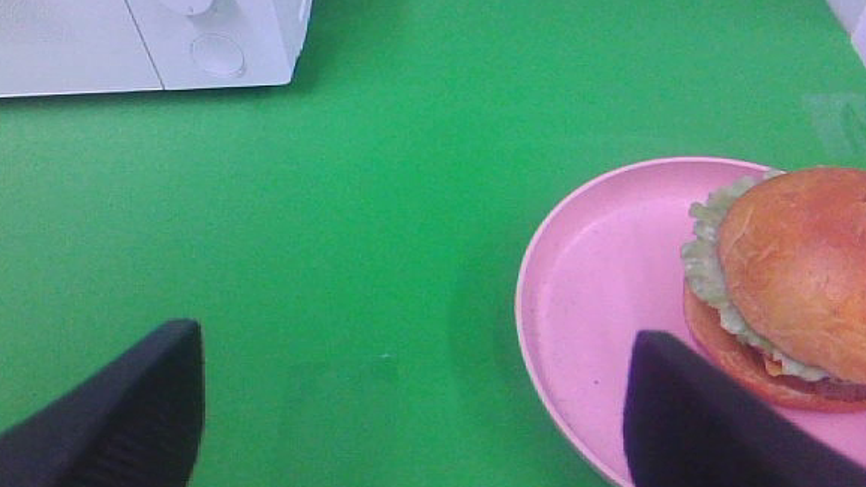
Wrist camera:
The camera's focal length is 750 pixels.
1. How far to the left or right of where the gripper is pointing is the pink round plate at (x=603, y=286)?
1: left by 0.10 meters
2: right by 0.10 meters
2
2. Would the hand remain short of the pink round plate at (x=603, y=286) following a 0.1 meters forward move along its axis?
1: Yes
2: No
1
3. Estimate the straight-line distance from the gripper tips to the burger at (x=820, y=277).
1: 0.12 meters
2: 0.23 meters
2
